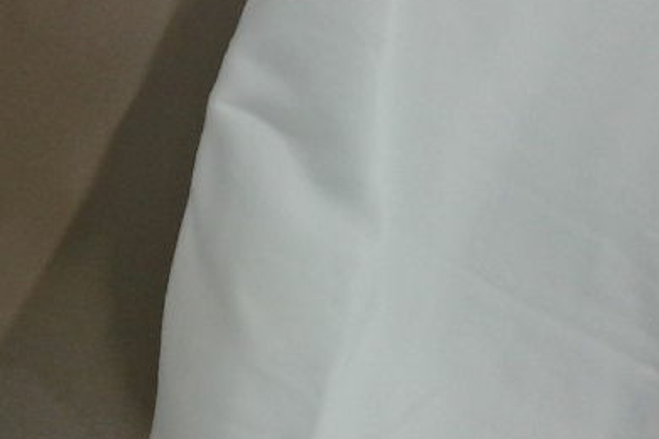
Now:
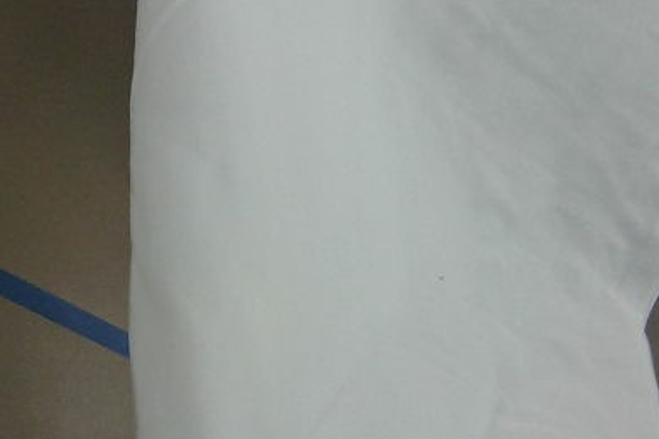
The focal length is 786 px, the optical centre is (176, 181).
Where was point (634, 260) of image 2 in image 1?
out of view
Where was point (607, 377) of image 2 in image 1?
out of view
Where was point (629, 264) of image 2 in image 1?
out of view
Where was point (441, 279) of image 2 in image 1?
out of view
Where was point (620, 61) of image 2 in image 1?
out of view
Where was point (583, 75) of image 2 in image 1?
out of view
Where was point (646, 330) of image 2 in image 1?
out of view
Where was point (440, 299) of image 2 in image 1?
out of view
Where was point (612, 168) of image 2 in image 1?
out of view
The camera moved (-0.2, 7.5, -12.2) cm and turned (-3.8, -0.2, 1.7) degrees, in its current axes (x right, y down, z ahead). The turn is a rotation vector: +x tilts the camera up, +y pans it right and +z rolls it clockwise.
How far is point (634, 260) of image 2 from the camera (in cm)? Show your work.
In image 1: out of view, so can't triangulate
Estimated depth ≈ 39.0 cm
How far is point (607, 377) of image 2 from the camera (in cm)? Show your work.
In image 1: out of view, so can't triangulate
Estimated depth ≈ 39.3 cm
